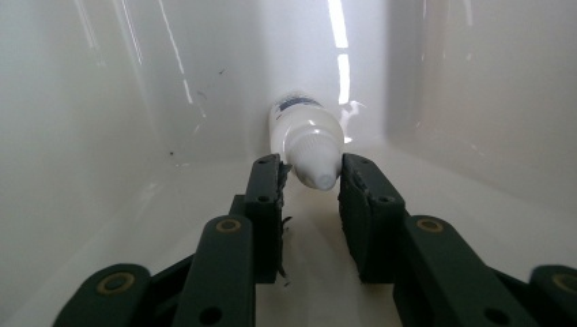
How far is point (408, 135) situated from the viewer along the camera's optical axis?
17.5 cm

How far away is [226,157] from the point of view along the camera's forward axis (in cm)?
17.4

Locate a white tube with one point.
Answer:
[304, 128]

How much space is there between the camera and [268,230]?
0.255 ft

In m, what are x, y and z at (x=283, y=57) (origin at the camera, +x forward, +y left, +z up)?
(0.158, 0.002, 0.056)

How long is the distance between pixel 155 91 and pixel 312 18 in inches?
3.61

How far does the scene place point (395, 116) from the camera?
17.3cm

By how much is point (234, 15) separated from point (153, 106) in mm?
65

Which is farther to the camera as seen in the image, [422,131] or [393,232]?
[422,131]

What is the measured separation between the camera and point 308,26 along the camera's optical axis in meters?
0.153

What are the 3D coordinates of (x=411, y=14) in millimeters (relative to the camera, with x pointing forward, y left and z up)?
(155, -65, 78)

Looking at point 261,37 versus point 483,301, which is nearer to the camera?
point 483,301

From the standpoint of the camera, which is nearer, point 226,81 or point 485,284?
point 485,284

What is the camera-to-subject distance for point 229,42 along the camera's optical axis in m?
0.153

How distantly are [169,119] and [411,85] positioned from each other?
138 mm

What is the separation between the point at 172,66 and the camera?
155mm

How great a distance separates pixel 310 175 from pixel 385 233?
1.23 inches

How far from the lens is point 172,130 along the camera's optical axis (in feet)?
0.548
